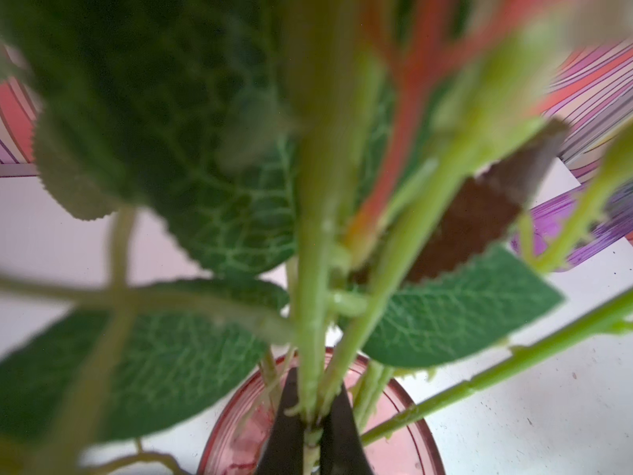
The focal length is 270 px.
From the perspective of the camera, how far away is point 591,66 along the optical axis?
499 millimetres

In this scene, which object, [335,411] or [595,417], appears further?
[595,417]

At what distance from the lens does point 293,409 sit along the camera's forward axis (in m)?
0.073

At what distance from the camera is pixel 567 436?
0.352 metres

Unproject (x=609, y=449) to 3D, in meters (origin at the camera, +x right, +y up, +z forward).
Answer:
(0.368, -0.249, 0.355)

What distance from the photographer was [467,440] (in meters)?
0.323

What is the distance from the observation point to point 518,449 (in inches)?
13.03

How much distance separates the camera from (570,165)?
0.692 meters

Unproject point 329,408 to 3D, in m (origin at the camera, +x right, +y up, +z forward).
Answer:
(0.003, -0.043, 0.073)

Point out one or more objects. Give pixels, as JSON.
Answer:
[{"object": "green stem", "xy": [311, 287]}]

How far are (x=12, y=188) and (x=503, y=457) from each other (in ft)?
2.288

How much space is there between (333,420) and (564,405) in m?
0.471

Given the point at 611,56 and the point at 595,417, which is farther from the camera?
the point at 611,56

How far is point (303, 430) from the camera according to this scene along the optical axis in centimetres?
6.9

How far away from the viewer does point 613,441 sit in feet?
1.188

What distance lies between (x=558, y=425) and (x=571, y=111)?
57.6 cm

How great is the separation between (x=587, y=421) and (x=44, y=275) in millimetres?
704
